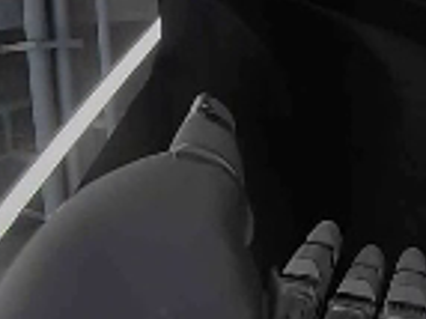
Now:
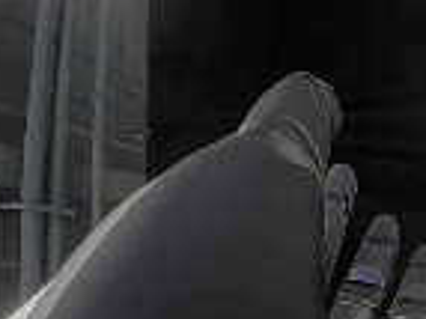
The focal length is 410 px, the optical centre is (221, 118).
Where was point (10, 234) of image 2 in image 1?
[19, 75]
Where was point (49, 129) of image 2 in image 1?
out of view
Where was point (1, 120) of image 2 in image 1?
out of view
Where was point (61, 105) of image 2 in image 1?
out of view
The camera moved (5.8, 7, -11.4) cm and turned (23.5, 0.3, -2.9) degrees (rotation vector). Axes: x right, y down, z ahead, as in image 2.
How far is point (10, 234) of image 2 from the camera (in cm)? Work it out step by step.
Match in image 1: (19, 75)
Lens distortion: too large to triangulate
Estimated depth ≈ 225.0 cm
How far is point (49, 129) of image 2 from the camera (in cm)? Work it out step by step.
Match in image 1: out of view, so can't triangulate
Estimated depth ≈ 221.5 cm
